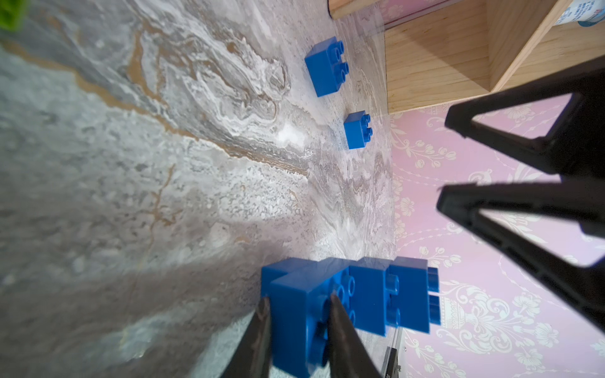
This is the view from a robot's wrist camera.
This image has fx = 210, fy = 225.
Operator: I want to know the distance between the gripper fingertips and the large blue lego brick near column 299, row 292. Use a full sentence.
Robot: Distance from the claw tips to the large blue lego brick near column 299, row 292 is estimated at 1.5 centimetres.
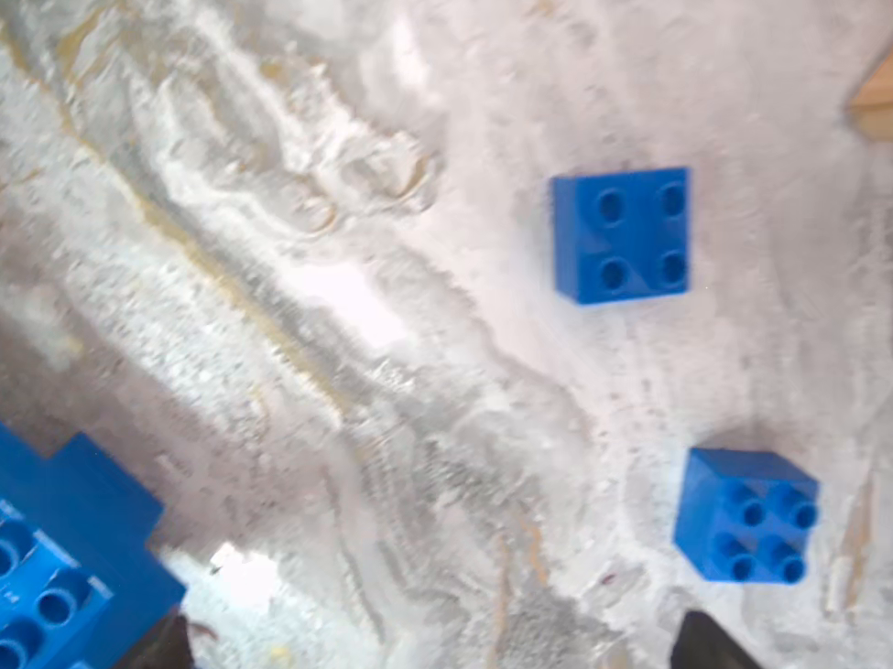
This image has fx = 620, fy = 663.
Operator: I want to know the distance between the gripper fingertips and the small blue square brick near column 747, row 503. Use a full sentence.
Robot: Distance from the claw tips to the small blue square brick near column 747, row 503 is estimated at 12.1 centimetres.
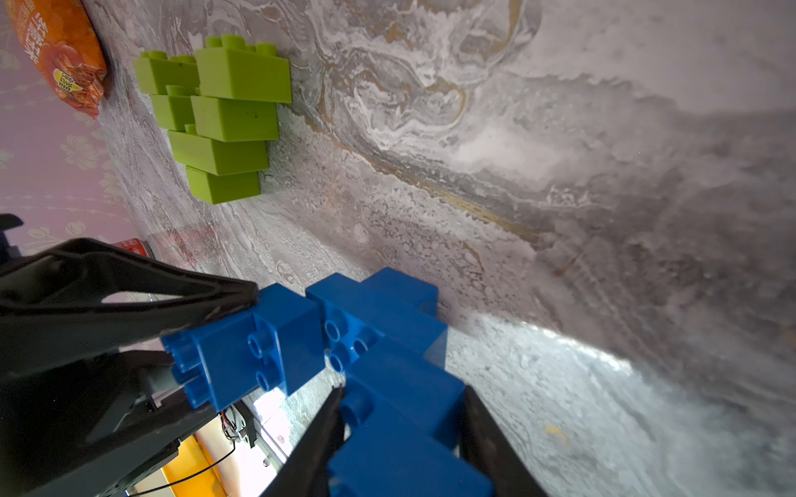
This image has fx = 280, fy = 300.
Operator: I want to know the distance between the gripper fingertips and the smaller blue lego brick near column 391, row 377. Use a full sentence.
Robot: Distance from the claw tips to the smaller blue lego brick near column 391, row 377 is estimated at 1.7 centimetres.
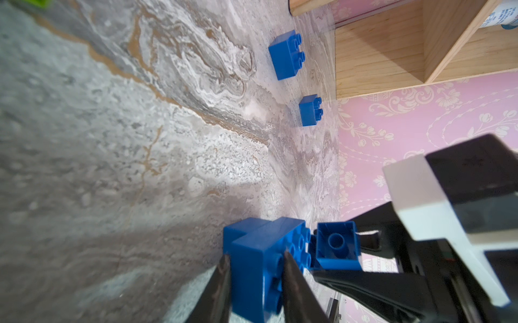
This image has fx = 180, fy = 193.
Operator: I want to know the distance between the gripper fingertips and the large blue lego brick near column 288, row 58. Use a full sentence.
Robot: Distance from the claw tips to the large blue lego brick near column 288, row 58 is estimated at 16.3 centimetres.
